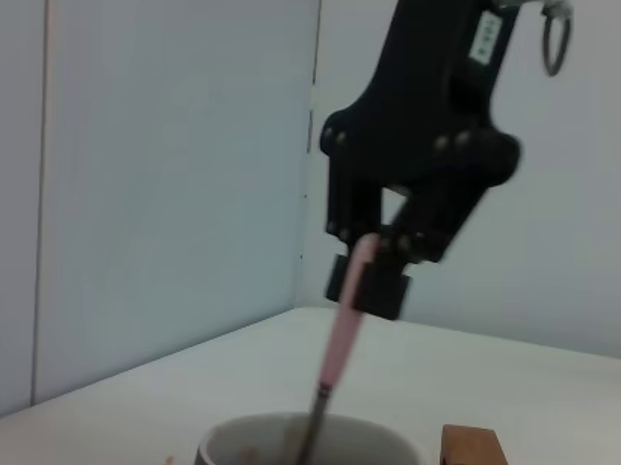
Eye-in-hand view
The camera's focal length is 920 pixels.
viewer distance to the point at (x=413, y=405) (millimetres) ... 651
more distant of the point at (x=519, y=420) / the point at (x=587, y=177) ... point at (x=587, y=177)
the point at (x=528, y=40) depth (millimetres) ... 850
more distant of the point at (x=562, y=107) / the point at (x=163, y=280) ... point at (x=562, y=107)
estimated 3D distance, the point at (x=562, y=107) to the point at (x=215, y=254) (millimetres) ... 342
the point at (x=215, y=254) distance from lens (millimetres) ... 780
